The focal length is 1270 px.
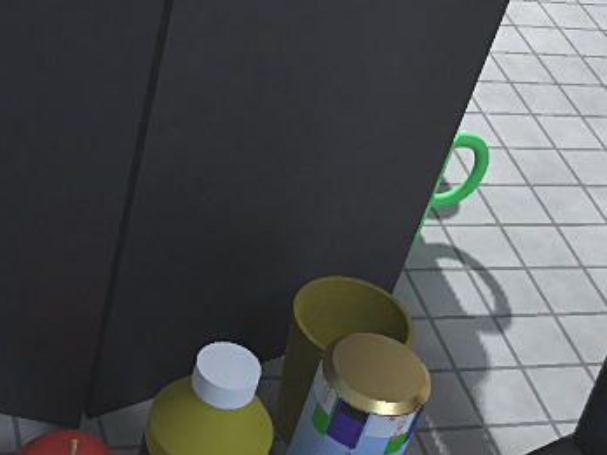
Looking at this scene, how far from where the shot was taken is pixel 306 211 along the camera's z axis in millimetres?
697

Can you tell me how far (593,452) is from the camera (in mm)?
590

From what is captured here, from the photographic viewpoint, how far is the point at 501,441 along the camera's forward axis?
30.35 inches

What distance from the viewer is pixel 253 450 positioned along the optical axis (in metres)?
0.59

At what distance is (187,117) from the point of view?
1.941 ft

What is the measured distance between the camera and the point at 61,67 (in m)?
0.55

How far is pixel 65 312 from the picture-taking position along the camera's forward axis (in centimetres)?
63.7

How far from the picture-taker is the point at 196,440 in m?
0.58
